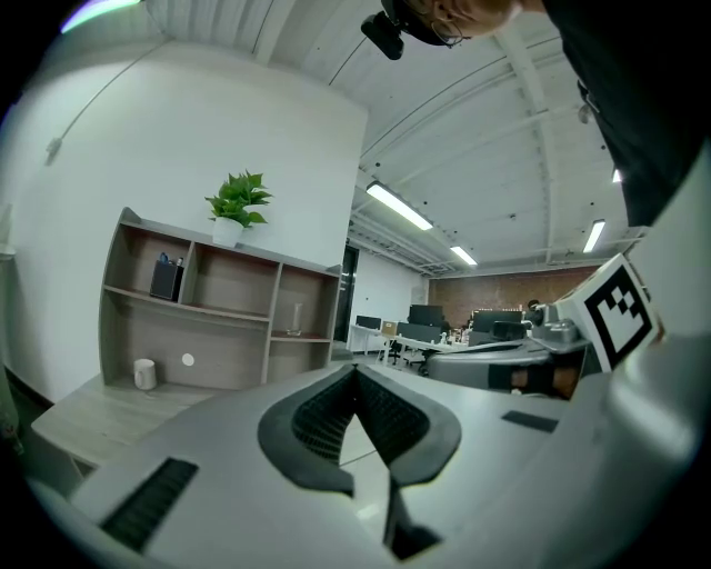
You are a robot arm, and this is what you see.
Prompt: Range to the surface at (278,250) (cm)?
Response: 68 centimeters.

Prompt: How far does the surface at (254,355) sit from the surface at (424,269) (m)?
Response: 5.10 meters.

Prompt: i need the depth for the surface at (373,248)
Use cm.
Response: 397 centimeters.

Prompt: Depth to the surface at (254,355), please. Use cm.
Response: 60 centimeters.

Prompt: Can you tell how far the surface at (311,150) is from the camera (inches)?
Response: 31 inches.

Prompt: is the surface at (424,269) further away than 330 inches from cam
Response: No.

